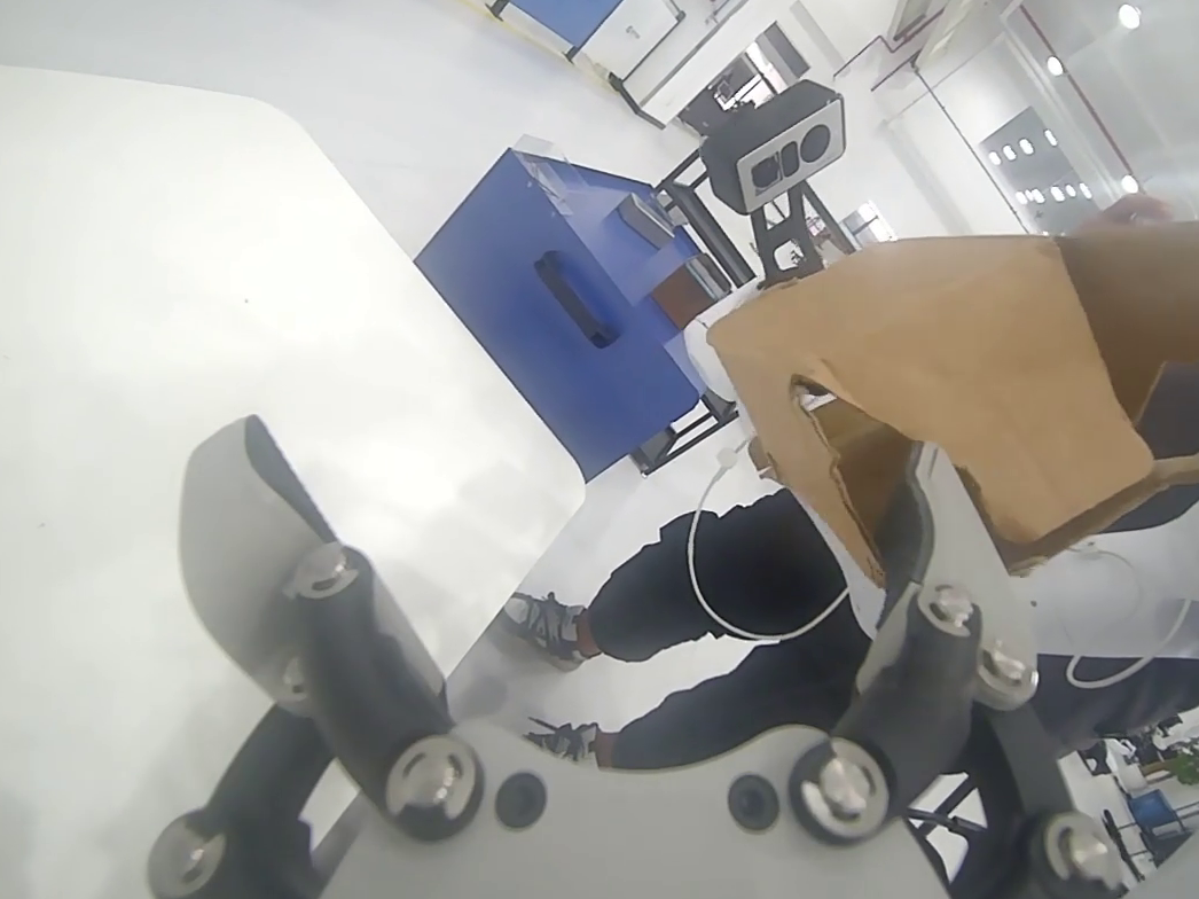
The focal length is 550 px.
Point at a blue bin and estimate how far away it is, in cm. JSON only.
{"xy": [538, 274], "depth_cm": 69.9}
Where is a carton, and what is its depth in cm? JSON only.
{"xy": [939, 357], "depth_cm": 12.5}
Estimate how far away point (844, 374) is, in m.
0.13
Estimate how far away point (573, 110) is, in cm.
449.3
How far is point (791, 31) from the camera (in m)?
6.62
